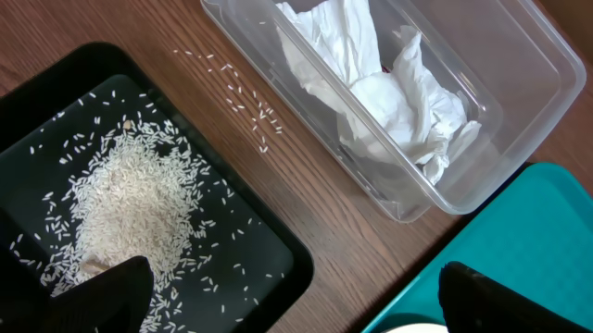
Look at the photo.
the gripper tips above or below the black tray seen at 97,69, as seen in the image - below
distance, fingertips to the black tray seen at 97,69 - 288 millimeters
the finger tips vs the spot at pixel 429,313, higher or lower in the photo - higher
